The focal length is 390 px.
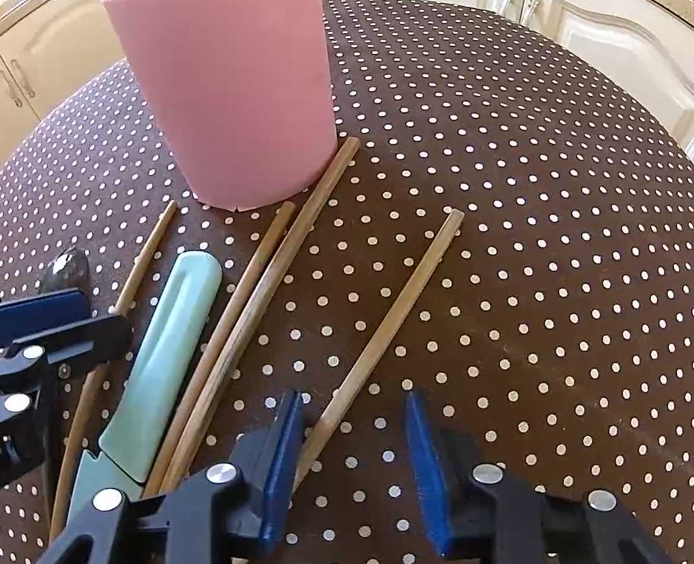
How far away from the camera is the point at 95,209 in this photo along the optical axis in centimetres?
18.7

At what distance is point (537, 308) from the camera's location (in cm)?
14.1

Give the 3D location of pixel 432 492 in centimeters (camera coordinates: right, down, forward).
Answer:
(1.9, 4.6, 7.5)

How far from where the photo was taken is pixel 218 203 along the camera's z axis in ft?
0.571

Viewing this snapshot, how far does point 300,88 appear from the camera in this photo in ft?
0.438

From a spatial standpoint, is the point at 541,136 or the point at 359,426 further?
the point at 541,136

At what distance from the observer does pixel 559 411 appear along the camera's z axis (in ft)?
0.397

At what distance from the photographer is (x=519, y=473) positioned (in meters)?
0.112

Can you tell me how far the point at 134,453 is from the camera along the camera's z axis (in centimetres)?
11.6

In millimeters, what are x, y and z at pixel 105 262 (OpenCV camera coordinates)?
(-120, -11, 167)

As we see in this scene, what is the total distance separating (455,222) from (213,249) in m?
0.106

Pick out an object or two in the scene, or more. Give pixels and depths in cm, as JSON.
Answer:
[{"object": "pink cup", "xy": [233, 88], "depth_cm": 12.1}, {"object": "dark spoon", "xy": [66, 273], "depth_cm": 15.2}, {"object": "mint-green knife", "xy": [172, 351], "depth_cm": 13.3}, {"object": "brown dotted table", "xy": [541, 232], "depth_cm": 15.9}]

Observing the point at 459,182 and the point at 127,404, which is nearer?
the point at 127,404

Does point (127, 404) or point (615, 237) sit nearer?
point (127, 404)

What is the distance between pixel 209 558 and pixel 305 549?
0.070m

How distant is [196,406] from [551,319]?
139mm

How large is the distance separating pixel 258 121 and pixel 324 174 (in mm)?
45

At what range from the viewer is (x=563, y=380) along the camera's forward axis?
0.126 m
